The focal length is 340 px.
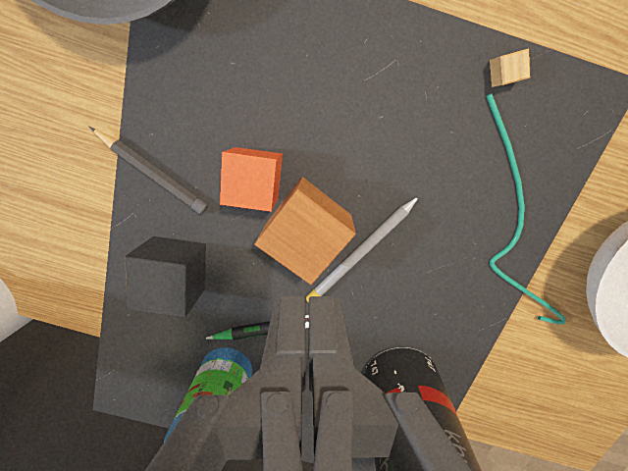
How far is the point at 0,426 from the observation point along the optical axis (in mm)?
532

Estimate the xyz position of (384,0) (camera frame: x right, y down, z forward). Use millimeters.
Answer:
(44, -148, 216)

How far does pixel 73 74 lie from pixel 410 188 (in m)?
0.252

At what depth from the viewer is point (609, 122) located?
0.235 metres

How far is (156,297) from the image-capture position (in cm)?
24.3

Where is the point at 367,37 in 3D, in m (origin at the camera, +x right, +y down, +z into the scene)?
(0.035, -0.129, 0.223)

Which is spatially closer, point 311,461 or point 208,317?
point 208,317

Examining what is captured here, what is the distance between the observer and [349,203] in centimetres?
26.0

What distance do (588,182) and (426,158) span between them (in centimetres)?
12.2

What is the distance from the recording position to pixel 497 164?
0.809 ft

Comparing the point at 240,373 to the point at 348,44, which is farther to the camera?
the point at 240,373

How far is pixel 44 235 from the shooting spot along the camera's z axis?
0.279m

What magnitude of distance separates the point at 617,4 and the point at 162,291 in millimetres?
351

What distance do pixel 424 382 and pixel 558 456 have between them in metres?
0.212

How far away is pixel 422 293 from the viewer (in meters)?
0.283

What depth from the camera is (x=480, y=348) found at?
299 mm

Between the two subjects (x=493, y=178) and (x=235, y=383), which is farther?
(x=235, y=383)

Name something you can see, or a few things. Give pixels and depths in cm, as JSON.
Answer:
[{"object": "pen", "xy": [362, 249], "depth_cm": 26.3}, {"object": "pencil", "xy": [152, 172], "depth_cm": 24.7}, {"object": "cube", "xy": [306, 232], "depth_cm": 21.9}, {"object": "block", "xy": [509, 68], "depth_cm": 21.1}]
